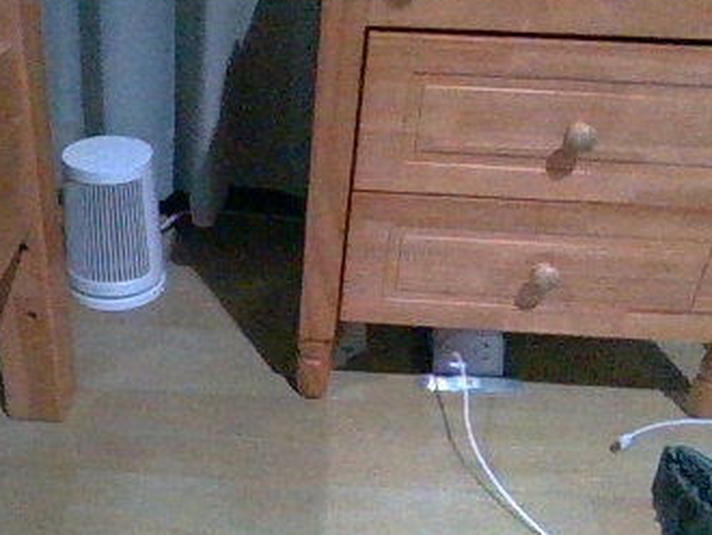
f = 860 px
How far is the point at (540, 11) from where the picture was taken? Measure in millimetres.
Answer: Looks like 754 millimetres.
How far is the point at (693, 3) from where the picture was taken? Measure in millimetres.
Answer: Looks like 759 millimetres.
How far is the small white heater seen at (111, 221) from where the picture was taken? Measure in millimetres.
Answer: Looks like 1023 millimetres.
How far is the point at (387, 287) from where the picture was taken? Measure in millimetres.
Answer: Looks like 906 millimetres.
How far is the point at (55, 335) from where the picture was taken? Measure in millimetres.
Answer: Looks like 821 millimetres.
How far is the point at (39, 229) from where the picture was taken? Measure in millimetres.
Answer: Looks like 751 millimetres.
